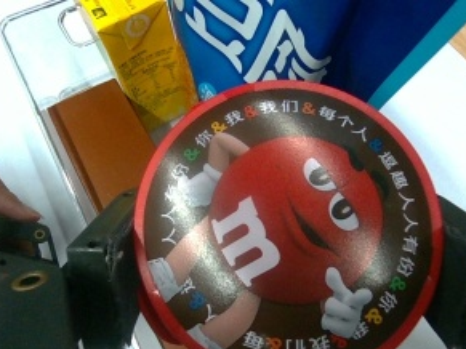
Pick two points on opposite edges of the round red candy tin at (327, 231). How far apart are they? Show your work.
Real size ≈ 6.8 cm
Edges: (136, 231), (441, 231)
Apparent size = 441 − 136 = 305 px
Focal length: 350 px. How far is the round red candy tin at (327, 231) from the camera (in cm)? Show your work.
Depth = focal length × real size ÷ apparent size = 350 × 6.8 ÷ 305 = 7.8 cm
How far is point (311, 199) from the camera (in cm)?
8.0
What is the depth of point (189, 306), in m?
0.076
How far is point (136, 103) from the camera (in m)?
0.241
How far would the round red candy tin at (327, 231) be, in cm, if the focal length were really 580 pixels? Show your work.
Depth = focal length × real size ÷ apparent size = 580 × 6.8 ÷ 305 = 12.9 cm
